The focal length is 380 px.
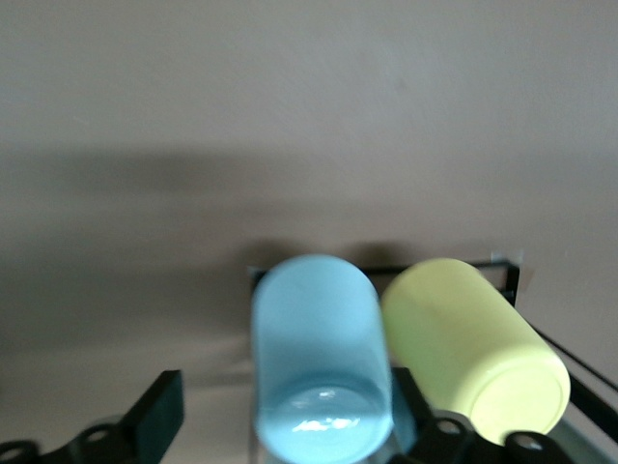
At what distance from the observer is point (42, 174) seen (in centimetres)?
26.0

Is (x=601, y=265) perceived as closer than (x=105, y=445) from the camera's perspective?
No

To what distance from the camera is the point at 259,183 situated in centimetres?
28.4

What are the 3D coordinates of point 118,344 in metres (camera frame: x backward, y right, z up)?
(-0.305, -0.159, -0.089)

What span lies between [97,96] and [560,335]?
1.484 ft

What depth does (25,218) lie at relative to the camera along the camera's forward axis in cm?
26.7

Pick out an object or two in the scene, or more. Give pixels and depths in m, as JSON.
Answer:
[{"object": "light blue plastic tumbler", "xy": [320, 362], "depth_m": 0.160}, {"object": "yellow cup", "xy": [474, 355], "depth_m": 0.169}]

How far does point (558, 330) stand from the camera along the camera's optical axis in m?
0.365

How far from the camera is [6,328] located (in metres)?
0.288

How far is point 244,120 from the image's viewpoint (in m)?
0.269

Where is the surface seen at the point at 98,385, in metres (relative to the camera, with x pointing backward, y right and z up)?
(-0.312, -0.180, -0.125)

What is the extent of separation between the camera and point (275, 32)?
256mm

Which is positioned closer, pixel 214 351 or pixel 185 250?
pixel 185 250

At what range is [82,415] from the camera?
318 millimetres

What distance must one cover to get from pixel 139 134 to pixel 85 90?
43 mm

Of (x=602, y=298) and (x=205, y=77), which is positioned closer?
(x=205, y=77)

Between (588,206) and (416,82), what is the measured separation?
0.645 ft

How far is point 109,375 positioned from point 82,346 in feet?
0.110
